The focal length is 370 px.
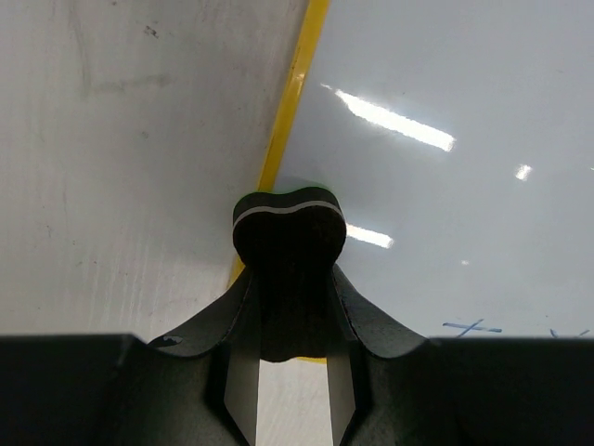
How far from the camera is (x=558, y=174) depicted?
0.142 m

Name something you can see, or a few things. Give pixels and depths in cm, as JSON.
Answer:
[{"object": "black eraser", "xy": [290, 232], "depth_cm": 13.2}]

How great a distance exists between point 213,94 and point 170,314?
9.9 cm

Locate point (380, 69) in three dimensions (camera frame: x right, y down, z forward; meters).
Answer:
(0.033, -0.056, 0.123)

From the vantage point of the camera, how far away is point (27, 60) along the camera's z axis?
0.119 m

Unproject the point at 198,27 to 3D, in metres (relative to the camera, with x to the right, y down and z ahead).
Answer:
(-0.027, -0.066, 0.116)

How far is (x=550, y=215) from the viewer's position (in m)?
0.150

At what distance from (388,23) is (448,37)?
0.021 meters

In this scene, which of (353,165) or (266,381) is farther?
(266,381)

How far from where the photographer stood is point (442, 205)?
14.7cm

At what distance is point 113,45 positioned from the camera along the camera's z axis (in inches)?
4.62

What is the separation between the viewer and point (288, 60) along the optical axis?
12.1 cm

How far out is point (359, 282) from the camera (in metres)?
0.164

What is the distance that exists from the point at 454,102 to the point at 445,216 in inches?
1.78

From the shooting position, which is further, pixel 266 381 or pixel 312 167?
pixel 266 381

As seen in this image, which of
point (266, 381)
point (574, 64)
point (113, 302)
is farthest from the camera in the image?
point (266, 381)

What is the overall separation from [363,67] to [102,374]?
121 mm

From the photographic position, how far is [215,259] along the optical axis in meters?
0.156
